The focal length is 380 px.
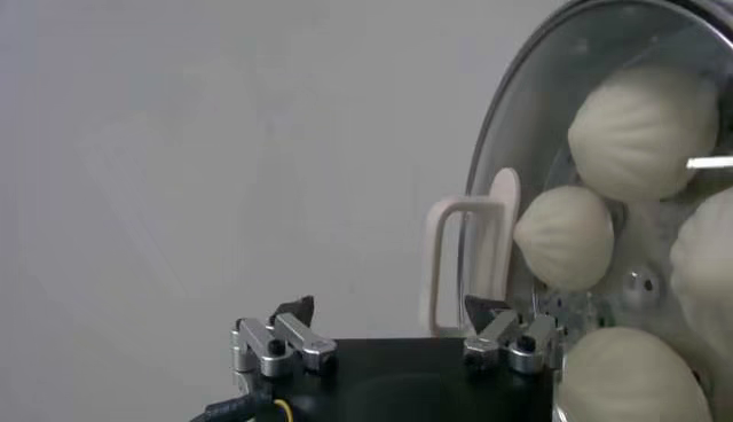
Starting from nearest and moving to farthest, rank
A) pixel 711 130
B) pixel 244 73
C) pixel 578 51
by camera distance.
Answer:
pixel 711 130 < pixel 578 51 < pixel 244 73

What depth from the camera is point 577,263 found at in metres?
0.250

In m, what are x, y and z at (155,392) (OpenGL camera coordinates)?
(-0.318, -0.263, -0.552)

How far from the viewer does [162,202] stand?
0.537 metres

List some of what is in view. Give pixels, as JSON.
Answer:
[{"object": "cover", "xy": [504, 217]}]

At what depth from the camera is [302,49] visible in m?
0.527

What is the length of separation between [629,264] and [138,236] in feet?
1.919

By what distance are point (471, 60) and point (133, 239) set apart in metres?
0.551

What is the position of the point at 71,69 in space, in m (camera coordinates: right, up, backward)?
(-0.418, 0.203, -0.521)

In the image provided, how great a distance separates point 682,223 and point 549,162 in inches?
4.75

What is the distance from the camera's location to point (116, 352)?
1.800ft

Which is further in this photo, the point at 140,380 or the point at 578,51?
the point at 140,380

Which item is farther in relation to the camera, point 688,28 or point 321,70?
point 321,70

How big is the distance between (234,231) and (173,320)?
16.1 centimetres

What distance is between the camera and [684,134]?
181mm

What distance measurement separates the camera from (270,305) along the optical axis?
0.550m

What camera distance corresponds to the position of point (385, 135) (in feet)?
1.775

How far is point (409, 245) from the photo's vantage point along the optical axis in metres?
0.552
